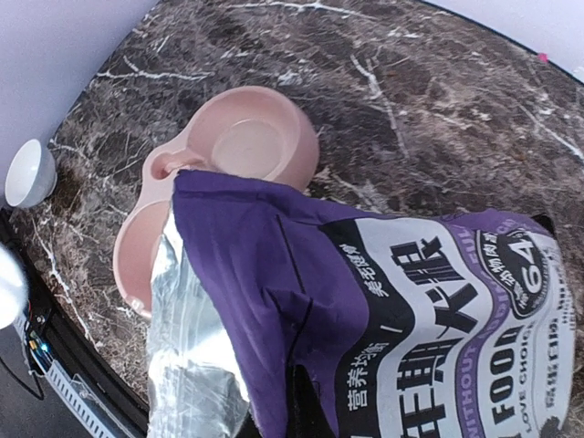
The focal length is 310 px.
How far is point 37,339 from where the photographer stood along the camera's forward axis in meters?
0.384

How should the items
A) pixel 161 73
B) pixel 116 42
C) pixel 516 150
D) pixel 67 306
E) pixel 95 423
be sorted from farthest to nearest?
pixel 116 42
pixel 161 73
pixel 67 306
pixel 95 423
pixel 516 150

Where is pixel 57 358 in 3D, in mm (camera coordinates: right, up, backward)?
(-355, -217, -368)

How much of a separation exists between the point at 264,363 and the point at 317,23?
47.5cm

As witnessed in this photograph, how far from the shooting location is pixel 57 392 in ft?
1.156

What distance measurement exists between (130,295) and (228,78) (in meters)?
0.316

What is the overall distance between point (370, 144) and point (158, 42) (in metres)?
0.426

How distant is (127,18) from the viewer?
0.518 meters

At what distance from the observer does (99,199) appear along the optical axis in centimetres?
41.4

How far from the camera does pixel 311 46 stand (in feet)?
1.303

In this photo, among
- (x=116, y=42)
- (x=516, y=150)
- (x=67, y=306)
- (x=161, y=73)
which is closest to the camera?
(x=516, y=150)

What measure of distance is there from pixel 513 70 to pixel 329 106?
280 millimetres

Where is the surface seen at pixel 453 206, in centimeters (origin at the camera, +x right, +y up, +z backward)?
(18.6, 1.4, -30.7)

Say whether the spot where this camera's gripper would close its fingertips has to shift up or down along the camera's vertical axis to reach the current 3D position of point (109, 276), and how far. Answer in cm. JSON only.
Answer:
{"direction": "down", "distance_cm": 2.5}

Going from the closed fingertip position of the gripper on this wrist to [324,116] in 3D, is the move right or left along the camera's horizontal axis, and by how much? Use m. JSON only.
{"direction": "right", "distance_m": 0.049}

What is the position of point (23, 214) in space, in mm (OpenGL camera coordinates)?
(-503, 9, -459)

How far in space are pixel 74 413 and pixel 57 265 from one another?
23.6 centimetres

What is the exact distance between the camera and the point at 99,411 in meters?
0.331

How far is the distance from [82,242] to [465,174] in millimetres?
524

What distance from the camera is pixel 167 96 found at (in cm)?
43.2

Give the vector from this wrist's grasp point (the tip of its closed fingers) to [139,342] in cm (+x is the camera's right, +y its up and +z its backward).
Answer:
(-18.3, -10.3, -25.2)

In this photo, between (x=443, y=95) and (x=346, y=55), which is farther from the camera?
(x=346, y=55)

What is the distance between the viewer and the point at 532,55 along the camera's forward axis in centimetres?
32.3

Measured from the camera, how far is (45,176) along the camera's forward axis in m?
0.404

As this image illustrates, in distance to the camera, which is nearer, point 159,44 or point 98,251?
point 98,251

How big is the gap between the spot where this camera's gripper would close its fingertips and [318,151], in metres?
0.292

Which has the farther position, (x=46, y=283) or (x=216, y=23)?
(x=216, y=23)
